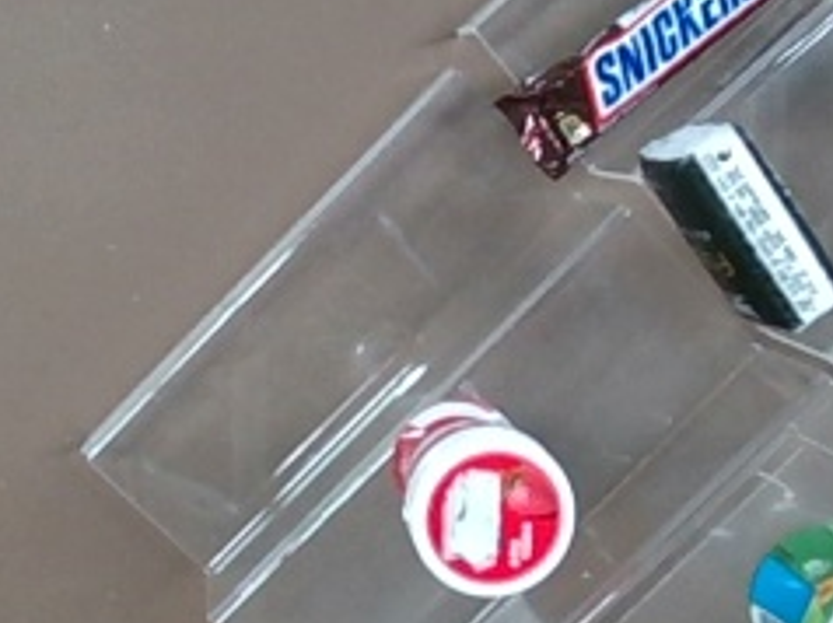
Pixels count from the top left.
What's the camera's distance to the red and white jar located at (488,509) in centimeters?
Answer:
40.9 centimeters
